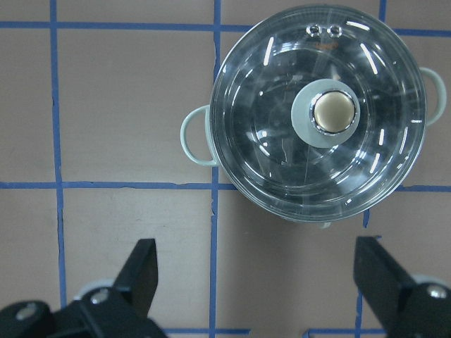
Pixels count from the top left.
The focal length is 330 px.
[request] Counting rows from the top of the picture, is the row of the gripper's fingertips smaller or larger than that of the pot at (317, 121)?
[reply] larger
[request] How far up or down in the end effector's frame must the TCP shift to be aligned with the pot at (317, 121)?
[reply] 5.0 cm up
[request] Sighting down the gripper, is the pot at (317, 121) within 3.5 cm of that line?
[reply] no
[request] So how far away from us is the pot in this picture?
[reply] 30.3 cm
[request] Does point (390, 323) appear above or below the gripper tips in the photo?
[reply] below
